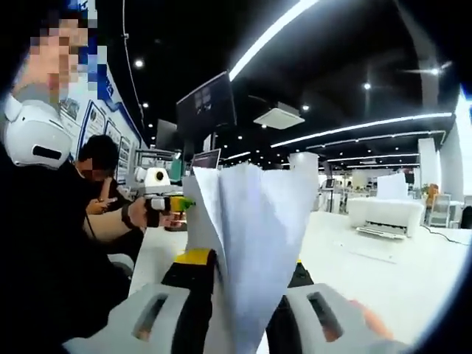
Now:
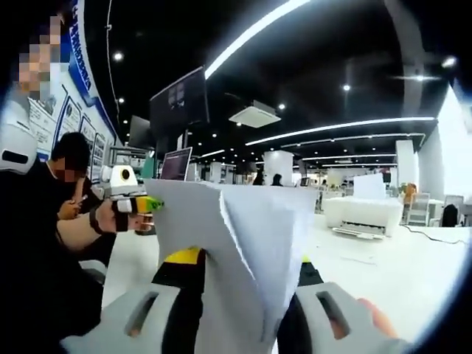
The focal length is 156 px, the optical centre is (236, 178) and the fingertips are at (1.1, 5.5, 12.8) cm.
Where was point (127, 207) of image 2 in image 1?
[161, 205]
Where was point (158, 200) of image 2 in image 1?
[190, 200]
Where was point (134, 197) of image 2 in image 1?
[168, 196]
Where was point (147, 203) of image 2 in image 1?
[180, 203]
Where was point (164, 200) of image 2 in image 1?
[195, 200]
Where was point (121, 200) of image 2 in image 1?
[155, 199]
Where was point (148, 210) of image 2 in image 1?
[180, 209]
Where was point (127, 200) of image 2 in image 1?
[161, 199]
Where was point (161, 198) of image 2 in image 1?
[192, 198]
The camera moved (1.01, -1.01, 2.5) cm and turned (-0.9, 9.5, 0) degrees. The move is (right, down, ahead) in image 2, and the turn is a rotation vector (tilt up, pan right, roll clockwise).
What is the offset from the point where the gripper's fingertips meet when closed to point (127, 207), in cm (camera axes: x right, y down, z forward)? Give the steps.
Same point in image 1: (161, 205)
Lens distortion: too large to triangulate
Depth by eye ≈ 22.6 cm
Right of the camera ≈ -19.5 cm
Down from the camera ≈ 5.1 cm
From the fingertips = (right, down, depth) − fingertips = (-19.5, 5.1, 22.6) − (1.1, 5.5, 12.8) = (-20.6, -0.4, 9.8) cm
Would the fingertips close on that exact spot? no
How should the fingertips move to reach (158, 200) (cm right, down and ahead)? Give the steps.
Same point in image 1: (190, 200)
Lens distortion: small
Corrected for the turn = (190, 200) rotated by (0.9, -9.5, 0) degrees = (160, 199)
Parallax in x = 160 − 158 = 2 px, too small to triangulate
Depth by eye ≈ 23.1 cm
Right of the camera ≈ -12.9 cm
Down from the camera ≈ 3.6 cm
From the fingertips = (right, down, depth) − fingertips = (-12.9, 3.6, 23.1) − (1.1, 5.5, 12.8) = (-14.0, -1.9, 10.3) cm
Would the fingertips close on that exact spot? no
